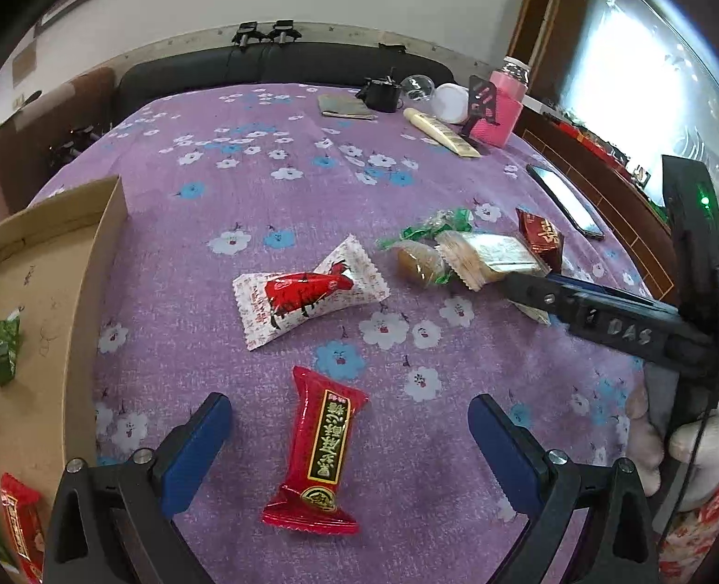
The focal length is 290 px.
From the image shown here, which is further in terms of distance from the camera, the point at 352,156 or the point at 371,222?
the point at 352,156

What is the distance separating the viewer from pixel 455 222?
0.209 m

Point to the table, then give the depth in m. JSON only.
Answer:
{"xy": [272, 187], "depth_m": 0.213}

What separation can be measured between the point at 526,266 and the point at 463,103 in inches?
15.85

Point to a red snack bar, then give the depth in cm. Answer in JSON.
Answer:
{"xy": [320, 451], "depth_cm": 9.0}

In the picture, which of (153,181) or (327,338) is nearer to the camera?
(327,338)

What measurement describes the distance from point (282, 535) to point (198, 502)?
1.44 inches

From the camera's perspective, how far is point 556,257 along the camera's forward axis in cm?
19.9

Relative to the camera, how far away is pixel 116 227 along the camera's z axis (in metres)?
0.151

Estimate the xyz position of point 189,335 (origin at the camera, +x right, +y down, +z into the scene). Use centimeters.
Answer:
(-8.5, 2.1, 12.4)

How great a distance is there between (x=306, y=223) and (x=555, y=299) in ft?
0.539

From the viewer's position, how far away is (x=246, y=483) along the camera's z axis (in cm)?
8.8

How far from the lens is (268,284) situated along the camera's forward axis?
5.23 inches

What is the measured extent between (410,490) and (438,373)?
61 millimetres

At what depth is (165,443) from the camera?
63 mm

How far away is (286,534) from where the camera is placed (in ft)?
0.254

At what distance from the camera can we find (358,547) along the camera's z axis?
0.078 m

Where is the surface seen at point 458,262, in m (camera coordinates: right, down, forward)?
(0.060, -0.018, 0.163)

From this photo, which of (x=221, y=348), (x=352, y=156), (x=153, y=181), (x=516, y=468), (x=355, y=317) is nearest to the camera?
(x=516, y=468)
